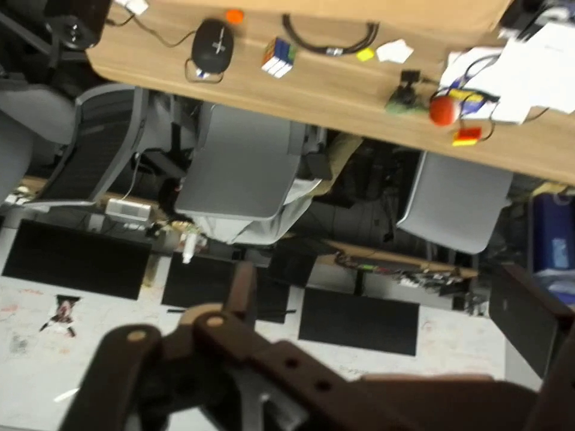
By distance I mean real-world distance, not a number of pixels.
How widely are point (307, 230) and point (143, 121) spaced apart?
1780 mm

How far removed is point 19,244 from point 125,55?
7.756 ft

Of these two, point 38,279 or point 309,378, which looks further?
point 38,279

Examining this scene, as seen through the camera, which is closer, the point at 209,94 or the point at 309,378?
the point at 309,378

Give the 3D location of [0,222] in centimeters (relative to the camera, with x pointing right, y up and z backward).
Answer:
(-198.1, -5.2, -306.0)

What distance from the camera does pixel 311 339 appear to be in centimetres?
303.9

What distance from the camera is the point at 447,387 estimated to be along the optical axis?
0.093 m

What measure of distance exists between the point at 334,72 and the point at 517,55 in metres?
0.431

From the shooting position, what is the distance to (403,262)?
3014 mm

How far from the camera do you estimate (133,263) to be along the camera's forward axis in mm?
3092

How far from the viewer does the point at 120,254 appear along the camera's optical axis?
3.099m

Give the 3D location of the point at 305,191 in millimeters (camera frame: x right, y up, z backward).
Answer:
(83, 107, -1986)

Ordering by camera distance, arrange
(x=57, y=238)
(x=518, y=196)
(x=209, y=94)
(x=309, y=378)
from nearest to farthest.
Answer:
1. (x=309, y=378)
2. (x=209, y=94)
3. (x=57, y=238)
4. (x=518, y=196)

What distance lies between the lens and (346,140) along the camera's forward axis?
2053mm

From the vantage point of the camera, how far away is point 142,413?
0.311ft

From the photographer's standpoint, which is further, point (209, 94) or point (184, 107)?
point (184, 107)

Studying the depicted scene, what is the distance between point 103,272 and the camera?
10.032 ft

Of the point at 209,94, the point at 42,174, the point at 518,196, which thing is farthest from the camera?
the point at 518,196

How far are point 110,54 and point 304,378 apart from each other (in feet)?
4.432

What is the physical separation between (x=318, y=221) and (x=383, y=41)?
8.129 ft

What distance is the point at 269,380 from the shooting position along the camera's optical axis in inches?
3.41

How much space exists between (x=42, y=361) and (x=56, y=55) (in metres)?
2.040

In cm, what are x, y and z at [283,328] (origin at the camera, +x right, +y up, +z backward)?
(-2.7, -79.5, -306.9)
